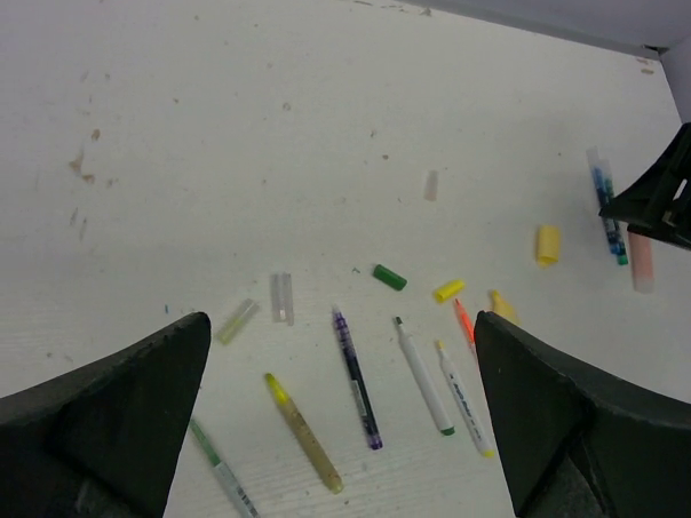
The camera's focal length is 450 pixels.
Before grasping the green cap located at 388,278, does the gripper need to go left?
no
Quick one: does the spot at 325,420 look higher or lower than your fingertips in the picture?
lower
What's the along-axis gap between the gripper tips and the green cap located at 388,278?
about 17.1 centimeters
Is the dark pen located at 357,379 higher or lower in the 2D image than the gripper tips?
lower
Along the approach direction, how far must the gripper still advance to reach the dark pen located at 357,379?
about 8.4 centimeters
